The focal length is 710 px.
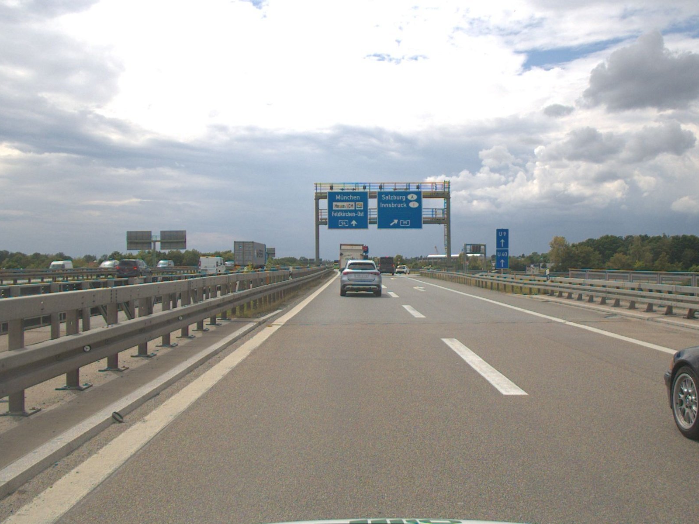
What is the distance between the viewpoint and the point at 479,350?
39.8 ft

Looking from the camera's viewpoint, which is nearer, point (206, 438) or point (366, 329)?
point (206, 438)

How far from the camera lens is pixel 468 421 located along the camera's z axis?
6742 millimetres

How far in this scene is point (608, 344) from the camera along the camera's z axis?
1309 cm

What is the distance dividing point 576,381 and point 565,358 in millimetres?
2149

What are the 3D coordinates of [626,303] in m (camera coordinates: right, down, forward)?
(9.62, 1.37, 24.26)

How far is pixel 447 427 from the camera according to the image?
6.59 meters

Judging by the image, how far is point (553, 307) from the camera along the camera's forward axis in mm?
24239

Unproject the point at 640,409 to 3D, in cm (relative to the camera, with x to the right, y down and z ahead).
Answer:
(304, 147, 730)

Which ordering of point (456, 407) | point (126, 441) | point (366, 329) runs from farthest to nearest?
point (366, 329)
point (456, 407)
point (126, 441)

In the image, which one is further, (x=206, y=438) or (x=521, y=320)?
(x=521, y=320)

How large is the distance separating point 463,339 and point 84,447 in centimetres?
920

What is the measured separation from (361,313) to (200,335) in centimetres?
808

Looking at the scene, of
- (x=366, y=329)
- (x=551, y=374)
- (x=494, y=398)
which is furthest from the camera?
(x=366, y=329)

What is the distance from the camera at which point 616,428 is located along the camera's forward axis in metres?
6.47

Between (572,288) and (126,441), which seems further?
(572,288)

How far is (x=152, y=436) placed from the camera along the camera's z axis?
6.14m

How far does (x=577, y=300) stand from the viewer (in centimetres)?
2692

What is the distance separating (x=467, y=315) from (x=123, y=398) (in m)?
14.4

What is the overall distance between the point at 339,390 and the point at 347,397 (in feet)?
1.21

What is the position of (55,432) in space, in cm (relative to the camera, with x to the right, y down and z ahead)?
(-246, 136, 597)

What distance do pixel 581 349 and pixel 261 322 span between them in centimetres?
762

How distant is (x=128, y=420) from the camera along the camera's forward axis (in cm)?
678
